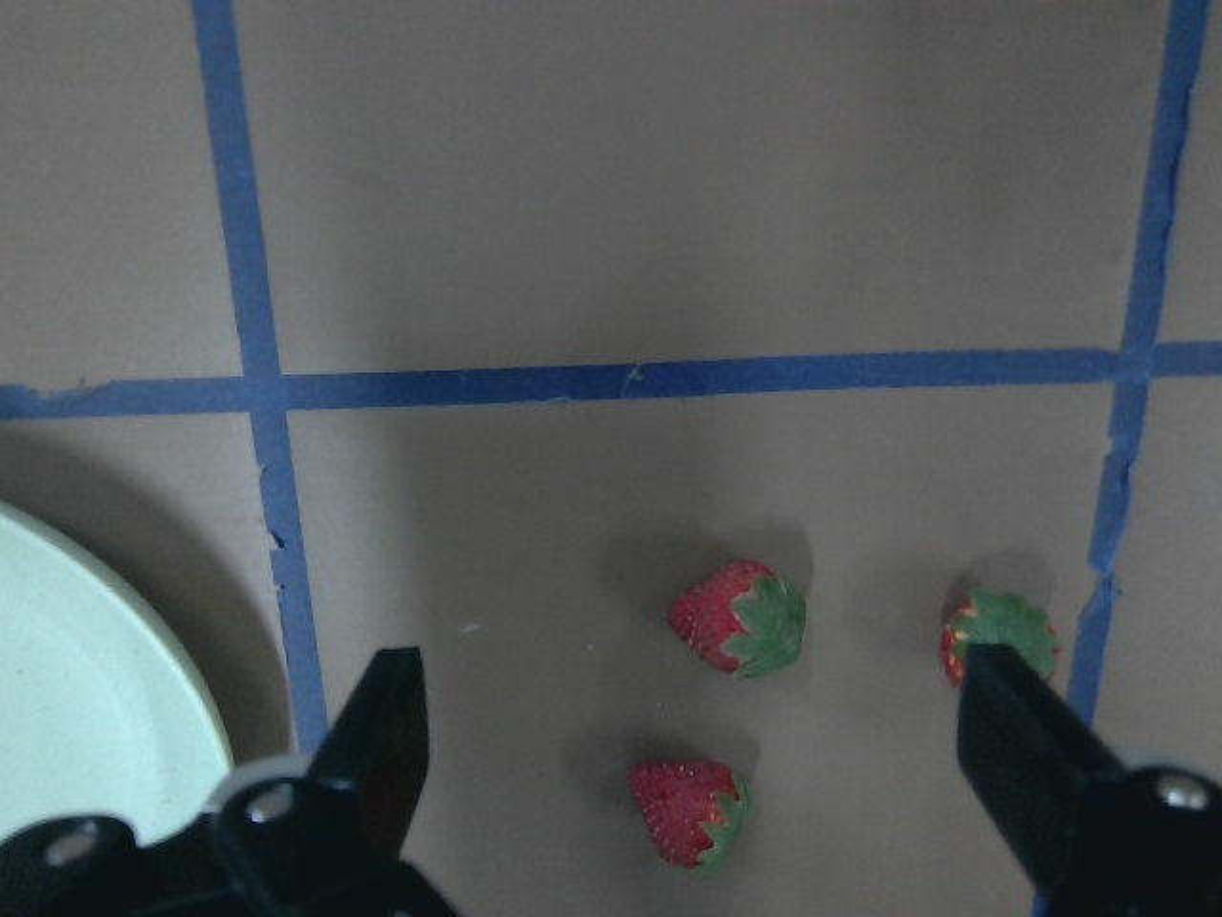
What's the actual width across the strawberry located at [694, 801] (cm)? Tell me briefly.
roughly 2.9 centimetres
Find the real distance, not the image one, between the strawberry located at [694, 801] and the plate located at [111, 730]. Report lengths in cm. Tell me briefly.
Somewhere around 17.0 centimetres.
